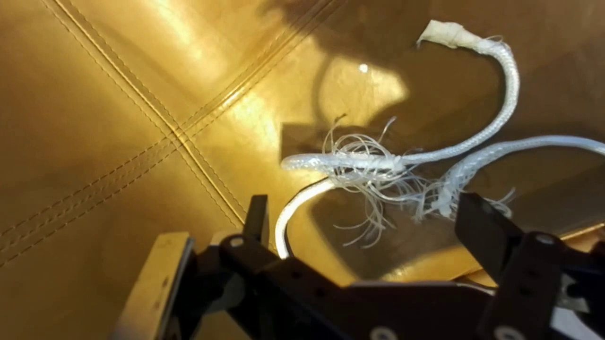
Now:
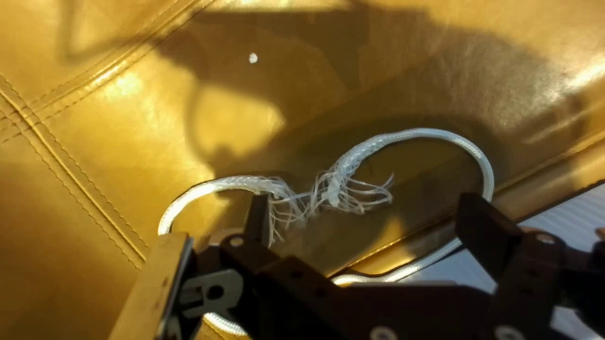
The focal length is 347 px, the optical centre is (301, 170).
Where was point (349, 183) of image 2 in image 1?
[461, 195]
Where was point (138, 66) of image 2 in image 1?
[259, 86]
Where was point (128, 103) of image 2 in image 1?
[252, 119]
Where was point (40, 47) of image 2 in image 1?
[186, 78]
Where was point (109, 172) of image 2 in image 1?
[238, 178]
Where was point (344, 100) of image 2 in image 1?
[457, 107]
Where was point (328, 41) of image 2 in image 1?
[439, 48]
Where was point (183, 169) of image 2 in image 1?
[298, 176]
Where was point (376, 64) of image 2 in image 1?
[496, 67]
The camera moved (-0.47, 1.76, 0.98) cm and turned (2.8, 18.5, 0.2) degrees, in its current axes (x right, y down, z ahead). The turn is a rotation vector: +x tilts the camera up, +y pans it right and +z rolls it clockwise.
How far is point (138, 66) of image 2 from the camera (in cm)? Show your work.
Match in image 1: (259, 86)
Lens distortion: small
Without the rotation = (259, 86) rotated by (-2.8, -18.5, -0.2) degrees = (137, 97)
Shift in y = 97 - 66 = 31 px
Pixels from centre = 97 - 170 = -73 px
Depth = (focal length * move down - pixels from centre * move ahead) / shift = (347 * 1.76 - (-73) * 0.98) / 31 = (610.72 - (-71.54)) / 31 = 682.26 / 31 = 22.0 cm
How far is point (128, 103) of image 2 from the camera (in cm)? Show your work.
Match in image 1: (252, 119)
Lens distortion: small
Without the rotation = (252, 119) rotated by (-2.8, -18.5, -0.2) degrees = (128, 132)
Shift in y = 132 - 103 = 29 px
Pixels from centre = 132 - 170 = -38 px
Depth = (focal length * move down - pixels from centre * move ahead) / shift = (347 * 1.76 - (-38) * 0.98) / 29 = (610.72 - (-37.24)) / 29 = 647.96 / 29 = 22.3 cm
